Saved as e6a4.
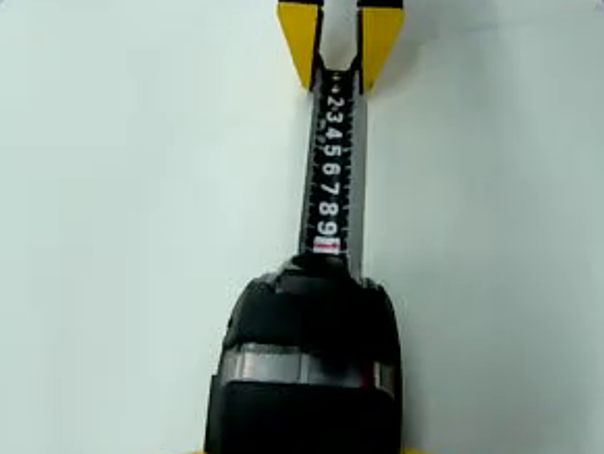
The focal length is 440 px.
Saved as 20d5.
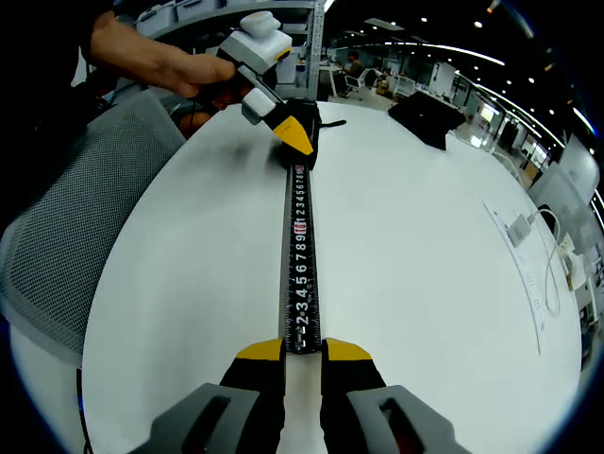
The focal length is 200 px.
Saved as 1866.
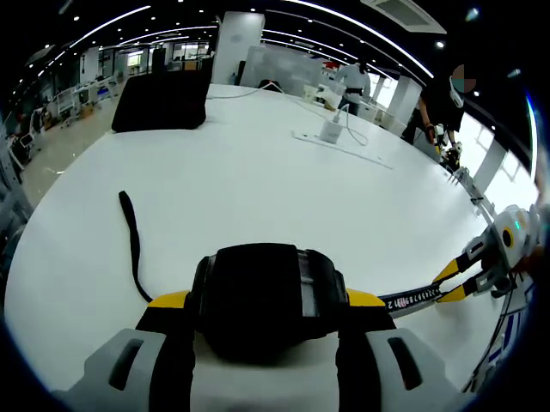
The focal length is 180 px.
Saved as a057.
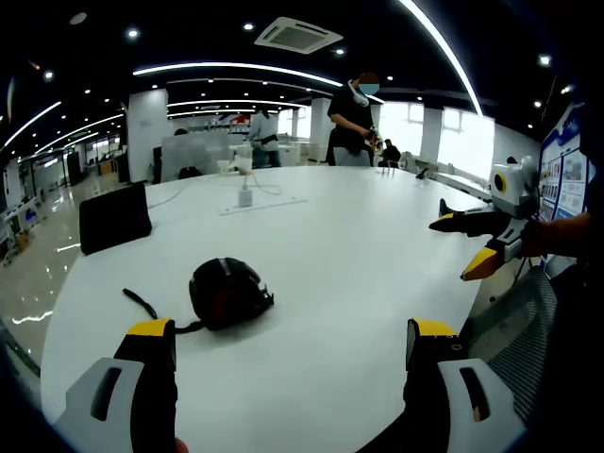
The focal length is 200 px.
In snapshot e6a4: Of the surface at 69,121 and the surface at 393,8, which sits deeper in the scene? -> surface at 69,121
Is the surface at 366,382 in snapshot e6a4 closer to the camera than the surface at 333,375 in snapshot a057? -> yes
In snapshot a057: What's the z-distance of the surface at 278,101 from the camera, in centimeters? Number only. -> 581.7
